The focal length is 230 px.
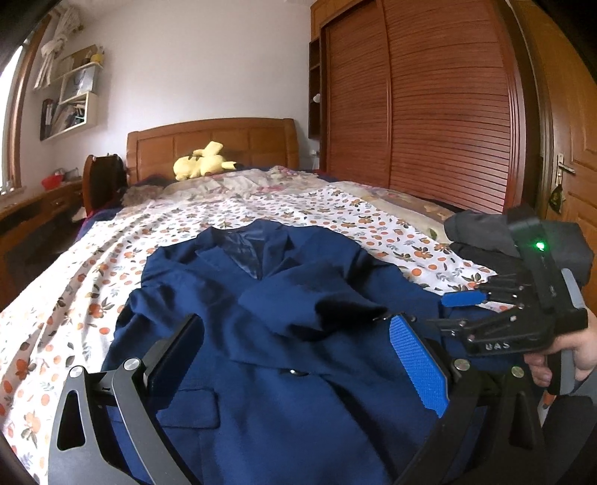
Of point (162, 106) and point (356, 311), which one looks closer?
point (356, 311)

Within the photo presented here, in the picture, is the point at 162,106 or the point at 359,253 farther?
the point at 162,106

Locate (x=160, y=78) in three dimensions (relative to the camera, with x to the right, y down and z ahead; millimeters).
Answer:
(-1192, -1502, 1293)

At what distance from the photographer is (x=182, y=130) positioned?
1536 mm

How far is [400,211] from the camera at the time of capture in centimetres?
71.3

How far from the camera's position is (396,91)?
91.1 centimetres

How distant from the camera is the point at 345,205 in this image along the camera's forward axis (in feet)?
2.862

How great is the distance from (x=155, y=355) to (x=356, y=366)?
183 millimetres

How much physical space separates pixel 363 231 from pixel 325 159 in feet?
4.245

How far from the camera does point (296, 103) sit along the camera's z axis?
1.874 meters

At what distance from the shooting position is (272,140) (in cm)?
184.7

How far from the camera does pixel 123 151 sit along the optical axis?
1.422 metres

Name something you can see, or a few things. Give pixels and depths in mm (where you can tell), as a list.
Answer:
- navy blue suit jacket (261, 336): 250 mm
- wardrobe (429, 112): 777 mm
- wooden headboard (256, 143): 1798 mm
- yellow plush toy (203, 162): 1513 mm
- orange-patterned white sheet (75, 291)
- dark grey folded garment (485, 235): 360 mm

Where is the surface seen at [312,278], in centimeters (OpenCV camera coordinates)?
(2.1, 3.9, 32.2)

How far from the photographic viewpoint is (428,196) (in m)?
0.916

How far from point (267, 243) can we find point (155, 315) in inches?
12.42

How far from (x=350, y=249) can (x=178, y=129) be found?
1.839 metres

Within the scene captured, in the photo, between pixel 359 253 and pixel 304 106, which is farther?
pixel 304 106
